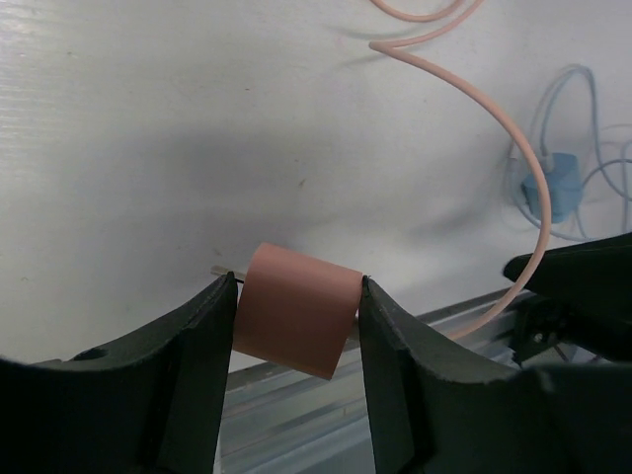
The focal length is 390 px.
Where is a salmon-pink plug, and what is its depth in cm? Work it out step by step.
Location: (296, 322)
Opposite edges: (241, 294), (354, 328)
Apparent span = √((354 - 241)² + (328 - 294)²) = 118 px
Actual span ≈ 4.2 cm
Depth = focal length × actual span / apparent span = 390 × 4.2 / 118 = 13.9 cm
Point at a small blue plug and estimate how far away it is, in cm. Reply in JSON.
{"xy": [555, 188], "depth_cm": 30.7}
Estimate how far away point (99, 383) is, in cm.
5.0
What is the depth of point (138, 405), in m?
0.061
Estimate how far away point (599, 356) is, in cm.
39.3
